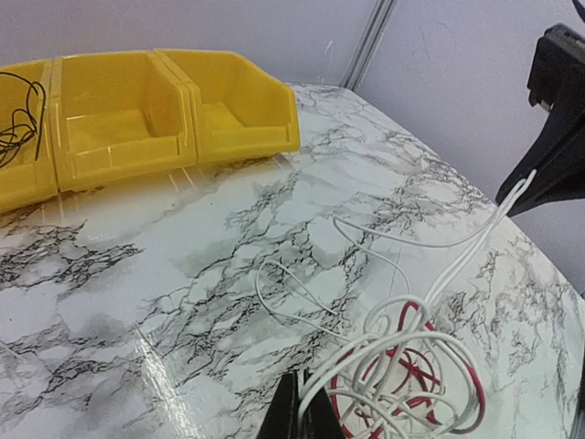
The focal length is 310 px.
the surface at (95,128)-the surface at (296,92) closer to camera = The surface at (95,128)
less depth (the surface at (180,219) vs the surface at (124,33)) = The surface at (180,219)
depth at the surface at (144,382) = 5.7 inches
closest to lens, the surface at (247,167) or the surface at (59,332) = The surface at (59,332)
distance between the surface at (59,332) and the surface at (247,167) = 9.3 inches
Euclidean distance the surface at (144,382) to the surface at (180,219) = 5.3 inches
